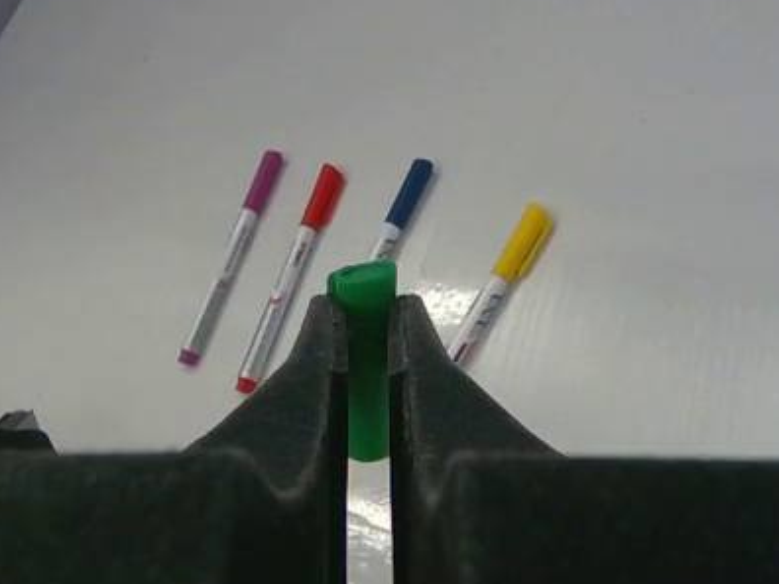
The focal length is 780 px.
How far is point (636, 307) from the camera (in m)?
0.35
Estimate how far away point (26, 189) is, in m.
0.61
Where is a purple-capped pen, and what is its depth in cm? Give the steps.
Location: (270, 166)
Edge pixels: (186, 365), (277, 151)
Span in pixels = sqrt((277 - 186)^2 + (365 - 151)^2) = 233 px
Real span: about 14.1 cm
Distance from the camera = focal length * real span / span in pixels = 780 * 14.1 / 233 = 47.2 cm
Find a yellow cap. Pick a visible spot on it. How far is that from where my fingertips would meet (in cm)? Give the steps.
Where the fingertips would meet: pixel (371, 312), depth: about 15.0 cm
Yellow cap: pixel (532, 231), depth: about 38.1 cm
Forward = object depth - fingertip depth = 38.1 - 15.0 = 23.1 cm
Right of the fingertips: about 7.7 cm
Down from the fingertips: about -1.6 cm
Total distance = sqrt(forward^2 + right^2 + down^2) = sqrt(23.1^2 + 7.7^2 + (-1.6)^2) = 24.4 cm
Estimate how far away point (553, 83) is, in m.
0.43
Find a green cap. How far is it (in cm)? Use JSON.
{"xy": [360, 288], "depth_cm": 13.7}
